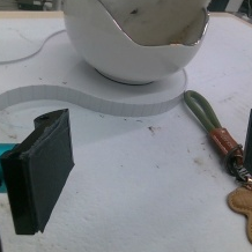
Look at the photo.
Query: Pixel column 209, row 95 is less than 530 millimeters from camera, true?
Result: yes
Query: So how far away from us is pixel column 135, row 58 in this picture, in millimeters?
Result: The depth is 207 millimeters.
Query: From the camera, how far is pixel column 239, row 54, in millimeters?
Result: 434 millimeters, roughly.
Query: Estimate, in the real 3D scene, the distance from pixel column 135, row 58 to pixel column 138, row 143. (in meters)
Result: Roughly 0.072 meters.
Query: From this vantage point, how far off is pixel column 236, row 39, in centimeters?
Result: 49.3 centimeters.
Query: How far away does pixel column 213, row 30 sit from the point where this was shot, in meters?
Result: Roughly 0.505 meters.
